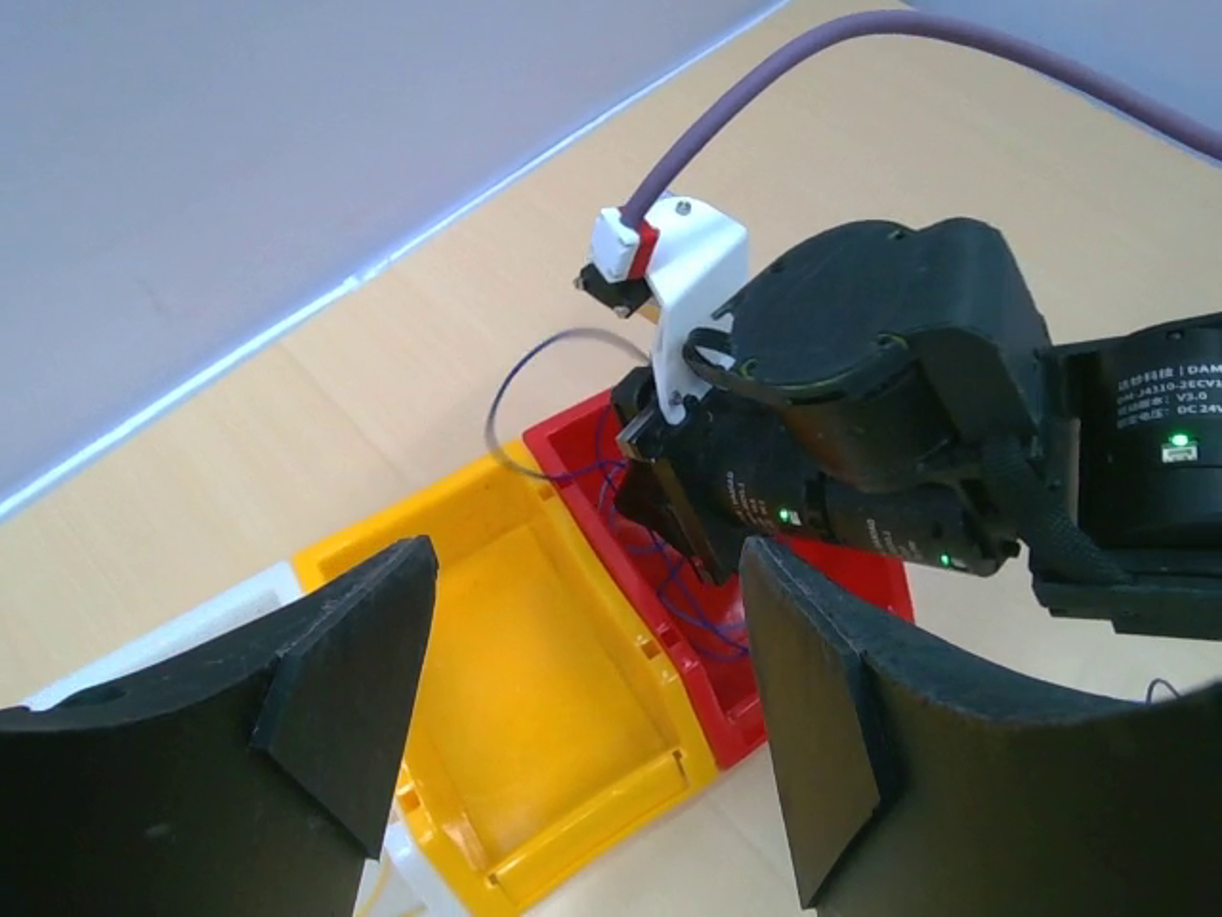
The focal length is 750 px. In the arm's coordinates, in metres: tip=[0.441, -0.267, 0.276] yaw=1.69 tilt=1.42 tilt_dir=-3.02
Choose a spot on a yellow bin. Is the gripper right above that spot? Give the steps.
Yellow bin: at (558, 736)
Spot straight below the gripper: (618, 763)
Error right in the image ≈ -0.030 m
Error up in the image ≈ 0.013 m
Image right, in the arm's axes = (cos(yaw), sin(yaw)) = (cos(1.69), sin(1.69)) = (-0.119, 0.993)
Image up, in the arm's axes = (-sin(yaw), cos(yaw)) = (-0.993, -0.119)
Move = error right × image right + error up × image up = -0.030 × (-0.119, 0.993) + 0.013 × (-0.993, -0.119) = (-0.009, -0.031) m
New position = tip + move = (0.441, -0.267) + (-0.009, -0.031) = (0.432, -0.298) m
Distance to move = √((-0.009)² + (-0.031)²) = 0.032 m
Lined up (within 0.02 m)? 0.032 ≥ 0.02, so no
